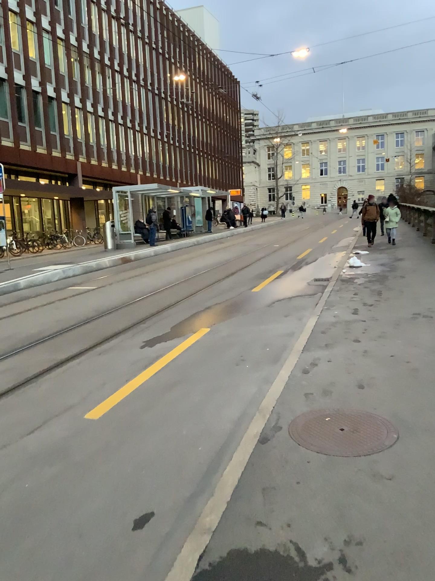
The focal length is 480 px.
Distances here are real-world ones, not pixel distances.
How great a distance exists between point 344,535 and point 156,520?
1.02m

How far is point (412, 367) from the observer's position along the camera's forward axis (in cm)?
438

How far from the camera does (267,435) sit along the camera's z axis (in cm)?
340

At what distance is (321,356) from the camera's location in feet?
16.3

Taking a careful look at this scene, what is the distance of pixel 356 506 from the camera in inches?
99.1

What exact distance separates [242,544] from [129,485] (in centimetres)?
99

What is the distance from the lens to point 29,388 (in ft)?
15.9

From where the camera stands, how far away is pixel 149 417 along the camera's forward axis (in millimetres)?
4055

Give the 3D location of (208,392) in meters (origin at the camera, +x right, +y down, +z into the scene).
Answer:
(-0.08, 1.01, 4.50)

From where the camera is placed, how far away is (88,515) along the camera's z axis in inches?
109

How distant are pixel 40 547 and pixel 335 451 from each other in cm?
180

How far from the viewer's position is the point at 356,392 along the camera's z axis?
3996 millimetres

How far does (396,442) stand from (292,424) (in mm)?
732

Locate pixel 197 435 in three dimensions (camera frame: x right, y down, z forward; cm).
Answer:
(-15, 115, 365)

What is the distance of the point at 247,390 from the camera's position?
4.45 meters

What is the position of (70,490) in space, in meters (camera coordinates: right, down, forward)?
(-0.92, 1.29, 3.03)
